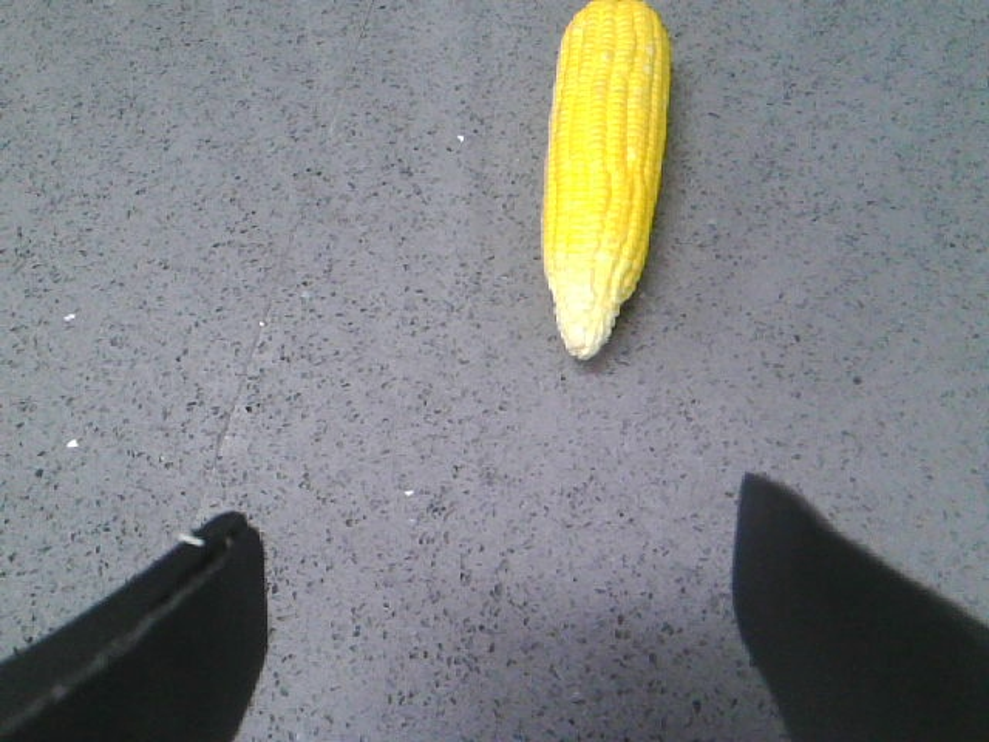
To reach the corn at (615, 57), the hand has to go right.
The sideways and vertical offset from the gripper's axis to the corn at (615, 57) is 4.9 cm right and 7.4 cm up.
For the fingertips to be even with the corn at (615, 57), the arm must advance 25.4 cm.
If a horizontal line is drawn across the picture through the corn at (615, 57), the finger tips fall below it.
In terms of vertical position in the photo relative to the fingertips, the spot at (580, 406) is further up.
